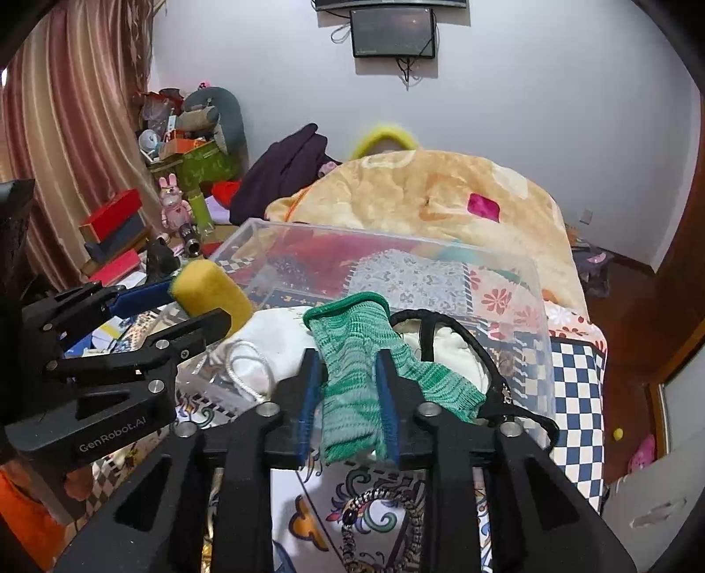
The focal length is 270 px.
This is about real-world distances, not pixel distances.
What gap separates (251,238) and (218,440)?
21.5cm

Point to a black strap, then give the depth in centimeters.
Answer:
[445, 321], 19.4 centimeters

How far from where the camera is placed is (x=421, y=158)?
25.53 inches

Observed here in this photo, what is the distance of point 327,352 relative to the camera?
14.9 cm

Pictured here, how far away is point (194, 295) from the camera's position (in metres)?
0.162

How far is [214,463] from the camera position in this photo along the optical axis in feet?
0.201

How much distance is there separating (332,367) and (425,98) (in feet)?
4.703

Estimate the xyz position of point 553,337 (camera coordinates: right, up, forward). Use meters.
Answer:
(0.199, -0.043, 0.201)

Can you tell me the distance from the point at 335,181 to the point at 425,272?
584 millimetres

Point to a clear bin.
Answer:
[520,281]

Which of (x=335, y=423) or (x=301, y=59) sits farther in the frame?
(x=301, y=59)

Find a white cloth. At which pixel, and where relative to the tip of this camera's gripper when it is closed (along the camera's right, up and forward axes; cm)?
(282,340), offset (-4.1, 0.6, 4.3)

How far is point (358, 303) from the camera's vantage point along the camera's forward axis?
170 mm

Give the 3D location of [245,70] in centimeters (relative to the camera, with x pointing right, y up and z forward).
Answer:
(-58.9, 132.0, 113.6)

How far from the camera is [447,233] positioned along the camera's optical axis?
0.480 m

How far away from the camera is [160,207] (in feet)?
4.533

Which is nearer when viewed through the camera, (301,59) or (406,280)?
(406,280)

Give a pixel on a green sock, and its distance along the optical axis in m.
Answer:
[353, 384], 0.115 m

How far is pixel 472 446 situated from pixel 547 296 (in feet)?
1.246

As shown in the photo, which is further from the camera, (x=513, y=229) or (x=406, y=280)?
(x=513, y=229)

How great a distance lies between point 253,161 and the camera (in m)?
1.595
